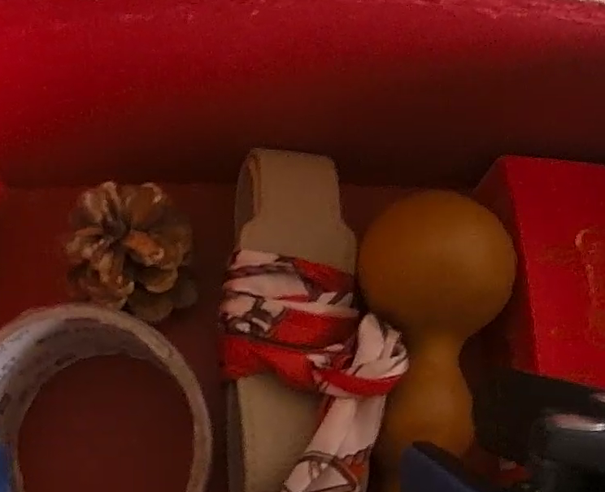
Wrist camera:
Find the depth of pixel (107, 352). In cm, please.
Roughly 21.9 cm.
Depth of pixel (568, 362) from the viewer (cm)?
Roughly 20.2 cm.
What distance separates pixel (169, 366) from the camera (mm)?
Roughly 169 mm.
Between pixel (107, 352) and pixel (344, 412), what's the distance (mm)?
Roughly 94 mm.
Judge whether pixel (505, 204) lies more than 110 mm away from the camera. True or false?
True.
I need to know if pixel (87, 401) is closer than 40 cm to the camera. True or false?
True.
